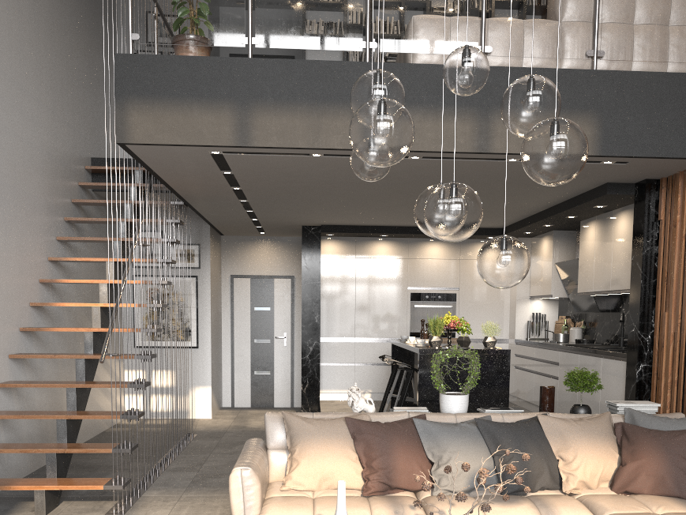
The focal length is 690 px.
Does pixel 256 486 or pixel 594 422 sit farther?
pixel 594 422

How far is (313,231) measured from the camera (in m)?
9.49

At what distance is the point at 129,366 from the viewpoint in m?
9.42

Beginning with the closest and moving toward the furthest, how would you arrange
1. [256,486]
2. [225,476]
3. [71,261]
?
[256,486] < [225,476] < [71,261]

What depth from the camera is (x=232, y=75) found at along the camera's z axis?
5.11 meters

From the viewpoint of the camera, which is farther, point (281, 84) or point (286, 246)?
point (286, 246)

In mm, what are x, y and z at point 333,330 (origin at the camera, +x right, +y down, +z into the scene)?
(-134, 1023, 9718)

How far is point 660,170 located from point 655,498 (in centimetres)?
281

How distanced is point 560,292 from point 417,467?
5200 mm

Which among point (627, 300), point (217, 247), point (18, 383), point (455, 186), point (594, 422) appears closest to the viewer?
point (455, 186)

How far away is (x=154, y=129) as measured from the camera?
5.06 metres

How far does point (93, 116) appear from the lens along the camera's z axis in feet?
28.0

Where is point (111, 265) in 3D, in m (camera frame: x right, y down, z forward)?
(-2.25, 0.08, 6.85)

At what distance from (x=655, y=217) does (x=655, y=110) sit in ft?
3.64

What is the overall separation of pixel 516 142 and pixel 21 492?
186 inches

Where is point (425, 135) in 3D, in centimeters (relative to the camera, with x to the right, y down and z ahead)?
(59, -85, 515)

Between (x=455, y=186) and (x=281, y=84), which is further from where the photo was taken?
(x=281, y=84)

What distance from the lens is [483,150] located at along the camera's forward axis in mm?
5160

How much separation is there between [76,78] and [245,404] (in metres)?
5.11

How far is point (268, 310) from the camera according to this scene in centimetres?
1074

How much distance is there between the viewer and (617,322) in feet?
25.3

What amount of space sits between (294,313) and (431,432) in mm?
6604

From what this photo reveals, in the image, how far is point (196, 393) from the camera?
9431 mm
